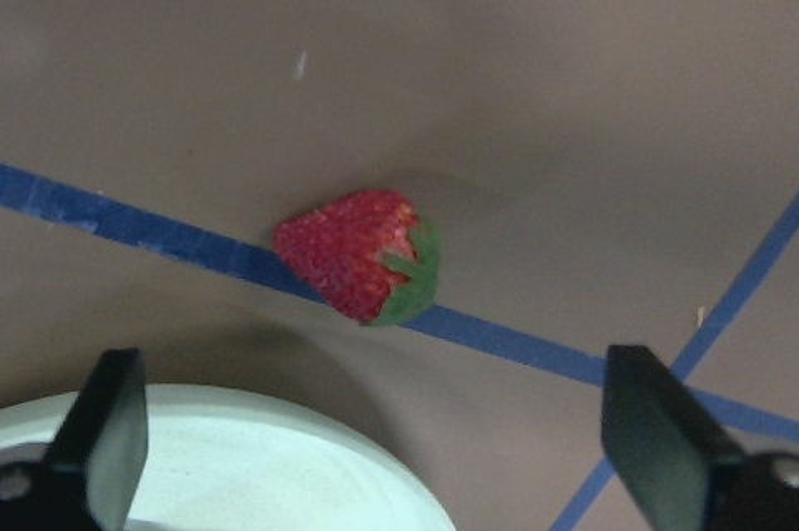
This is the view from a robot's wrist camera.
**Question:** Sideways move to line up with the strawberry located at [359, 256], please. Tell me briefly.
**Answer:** Best guess: 0.3 centimetres to the left.

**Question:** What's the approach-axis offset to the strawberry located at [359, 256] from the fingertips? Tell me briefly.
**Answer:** 1.2 centimetres or so.

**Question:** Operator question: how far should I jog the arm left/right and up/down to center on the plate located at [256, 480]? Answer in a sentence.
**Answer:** It needs 2.9 centimetres to the left and 5.5 centimetres down.

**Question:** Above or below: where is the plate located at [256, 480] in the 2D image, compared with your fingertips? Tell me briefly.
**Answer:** The plate located at [256, 480] appears below the fingertips in the 2D image.

